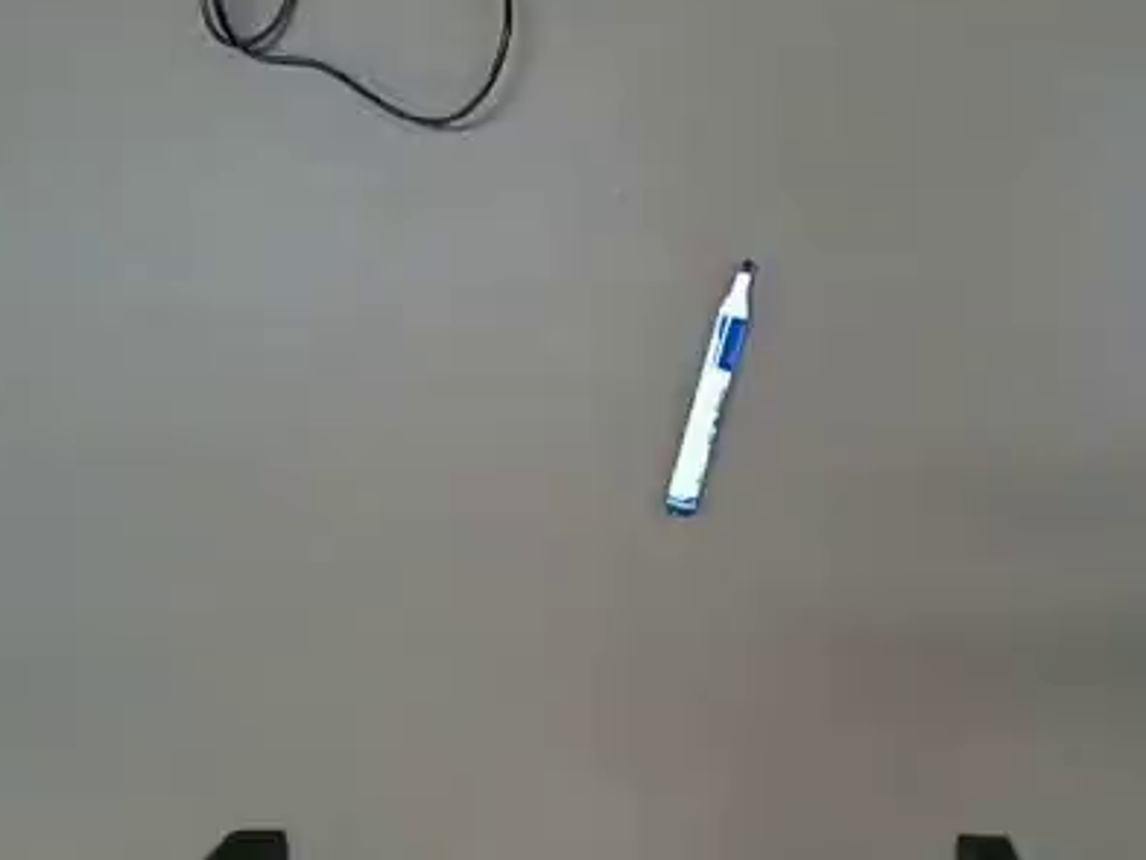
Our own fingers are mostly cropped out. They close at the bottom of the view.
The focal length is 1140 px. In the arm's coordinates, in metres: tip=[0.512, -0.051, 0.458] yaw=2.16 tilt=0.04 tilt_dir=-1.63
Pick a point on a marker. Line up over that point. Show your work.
Marker: at (708, 393)
Spot straight below the gripper: (713, 491)
Gap right in the picture ≈ -0.002 m
Gap up in the picture ≈ 0.052 m
Picture right, in the arm's axes = (cos(yaw), sin(yaw)) = (cos(2.16), sin(2.16)) = (-0.556, 0.831)
Picture up, in the arm's axes = (-sin(yaw), cos(yaw)) = (-0.831, -0.556)
Move = gap right × picture right + gap up × picture up = -0.002 × (-0.556, 0.831) + 0.052 × (-0.831, -0.556) = (-0.042, -0.031) m
Target = tip + move = (0.512, -0.051) + (-0.042, -0.031) = (0.470, -0.082) m
Distance to move = √((-0.042)² + (-0.031)²) = 0.052 m
Lined up already (within 0.02 m)? 0.052 ≥ 0.02, so no
